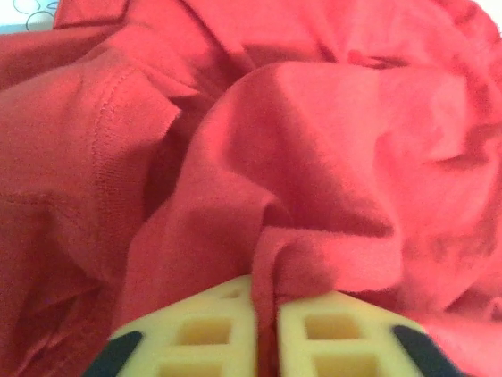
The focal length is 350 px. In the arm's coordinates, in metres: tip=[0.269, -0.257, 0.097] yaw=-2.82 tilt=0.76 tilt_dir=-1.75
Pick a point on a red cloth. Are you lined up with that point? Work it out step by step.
Red cloth: at (305, 120)
Spot straight below the gripper: (218, 273)
Gap right in the image ≈ 0.020 m
Gap up in the image ≈ 0.054 m
Image right, in the arm's axes = (cos(yaw), sin(yaw)) = (cos(-2.82), sin(-2.82)) = (-0.949, -0.316)
Image up, in the arm's axes = (-sin(yaw), cos(yaw)) = (0.316, -0.949)
Move = gap right × image right + gap up × image up = 0.020 × (-0.949, -0.316) + 0.054 × (0.316, -0.949) = (-0.002, -0.058) m
Goal = tip + move = (0.269, -0.257) + (-0.002, -0.058) = (0.267, -0.315) m
Distance to move = √((-0.002)² + (-0.058)²) = 0.058 m
Lined up (within 0.02 m)? 0.058 ≥ 0.02, so no
